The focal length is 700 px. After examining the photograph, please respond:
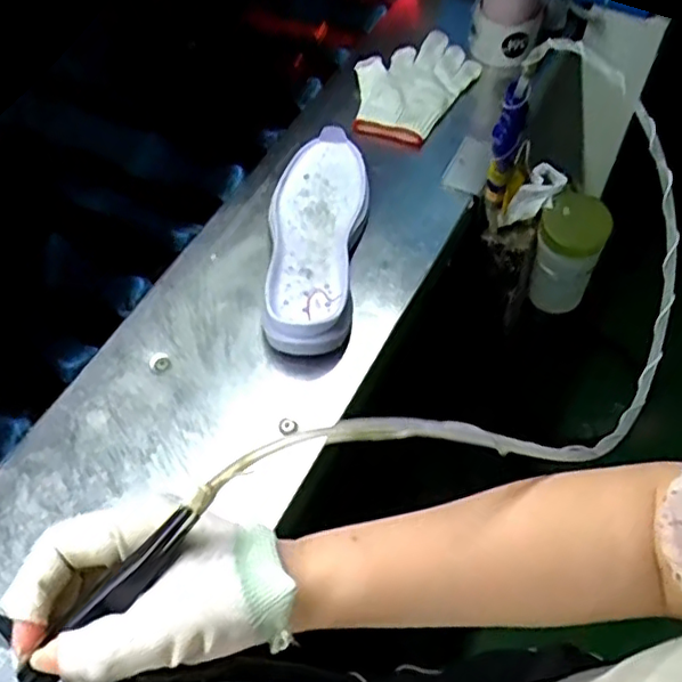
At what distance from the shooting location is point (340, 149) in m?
0.75

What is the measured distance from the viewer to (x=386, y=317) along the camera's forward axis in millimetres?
662

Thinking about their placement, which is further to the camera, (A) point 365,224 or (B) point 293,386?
(A) point 365,224

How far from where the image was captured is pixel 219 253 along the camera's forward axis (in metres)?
0.72

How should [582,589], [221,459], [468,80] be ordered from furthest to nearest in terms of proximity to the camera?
[468,80] > [221,459] > [582,589]

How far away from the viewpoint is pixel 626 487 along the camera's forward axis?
36.3 cm

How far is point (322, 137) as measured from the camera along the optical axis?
754 mm

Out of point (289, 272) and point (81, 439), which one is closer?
point (81, 439)

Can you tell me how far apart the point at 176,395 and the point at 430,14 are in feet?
2.26

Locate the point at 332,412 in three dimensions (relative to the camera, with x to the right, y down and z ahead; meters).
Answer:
(-0.008, 0.063, 0.616)

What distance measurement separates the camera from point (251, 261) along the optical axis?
705 millimetres

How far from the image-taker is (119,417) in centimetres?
61.3

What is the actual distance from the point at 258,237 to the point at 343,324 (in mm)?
148

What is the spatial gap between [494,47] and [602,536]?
68.8 cm

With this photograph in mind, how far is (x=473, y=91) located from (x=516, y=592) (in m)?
0.69

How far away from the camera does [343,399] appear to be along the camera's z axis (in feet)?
2.05

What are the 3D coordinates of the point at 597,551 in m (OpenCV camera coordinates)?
(0.123, 0.101, 0.336)

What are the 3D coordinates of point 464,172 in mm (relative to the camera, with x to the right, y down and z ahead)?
(135, -183, 762)

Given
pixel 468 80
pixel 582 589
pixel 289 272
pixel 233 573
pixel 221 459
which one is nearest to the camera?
pixel 233 573

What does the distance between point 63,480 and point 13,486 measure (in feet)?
0.13

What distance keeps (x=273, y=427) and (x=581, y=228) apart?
406mm

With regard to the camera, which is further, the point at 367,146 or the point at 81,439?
the point at 367,146

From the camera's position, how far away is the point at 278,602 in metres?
0.30
